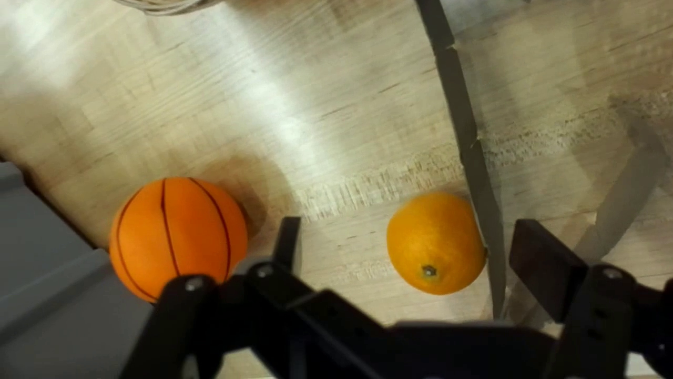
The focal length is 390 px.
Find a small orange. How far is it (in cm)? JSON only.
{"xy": [435, 248], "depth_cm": 19.1}
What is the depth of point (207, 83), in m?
0.272
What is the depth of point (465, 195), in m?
0.233
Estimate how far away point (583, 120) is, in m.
0.198
